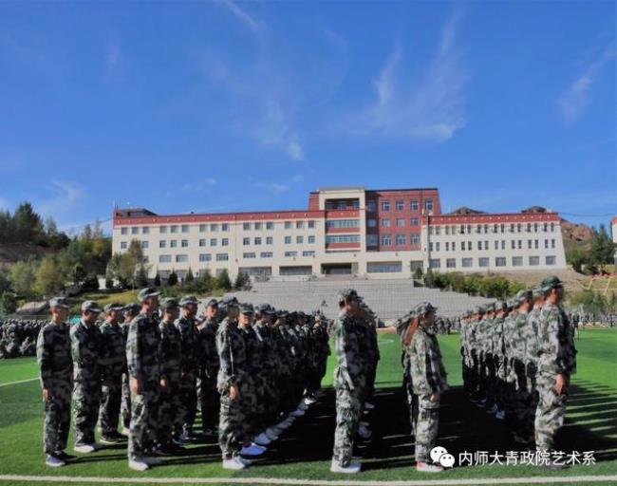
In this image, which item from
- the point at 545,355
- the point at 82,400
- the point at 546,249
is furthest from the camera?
the point at 546,249

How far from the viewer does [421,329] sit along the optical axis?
6242mm

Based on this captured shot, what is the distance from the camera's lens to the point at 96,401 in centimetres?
763

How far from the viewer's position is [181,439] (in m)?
7.68

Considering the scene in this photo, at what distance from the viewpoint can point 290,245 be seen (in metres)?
75.5

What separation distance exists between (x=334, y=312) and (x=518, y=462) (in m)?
44.0

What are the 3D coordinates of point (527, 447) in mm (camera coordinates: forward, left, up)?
(6793, -2829, -2645)

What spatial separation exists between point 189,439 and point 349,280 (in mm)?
57106

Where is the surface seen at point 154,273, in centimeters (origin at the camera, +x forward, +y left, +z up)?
(7531, 2211, -442)

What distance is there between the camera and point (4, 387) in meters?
14.0

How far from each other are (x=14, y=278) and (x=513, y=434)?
74.1 metres

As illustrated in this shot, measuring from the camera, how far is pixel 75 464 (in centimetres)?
662

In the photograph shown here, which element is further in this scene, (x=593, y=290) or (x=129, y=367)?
(x=593, y=290)

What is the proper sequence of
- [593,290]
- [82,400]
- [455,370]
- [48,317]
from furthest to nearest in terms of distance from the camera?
[593,290] > [48,317] > [455,370] > [82,400]

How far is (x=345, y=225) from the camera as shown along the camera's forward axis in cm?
7575

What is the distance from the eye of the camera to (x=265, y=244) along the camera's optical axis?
75.9m

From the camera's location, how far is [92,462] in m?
6.72

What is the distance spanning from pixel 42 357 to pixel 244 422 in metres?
2.77

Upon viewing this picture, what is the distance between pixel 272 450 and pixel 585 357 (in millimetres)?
14700

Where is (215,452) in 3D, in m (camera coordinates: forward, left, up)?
(7.07, 1.25, -2.82)

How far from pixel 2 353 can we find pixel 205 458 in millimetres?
21800

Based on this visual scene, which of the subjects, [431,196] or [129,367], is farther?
[431,196]

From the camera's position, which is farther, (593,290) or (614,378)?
(593,290)
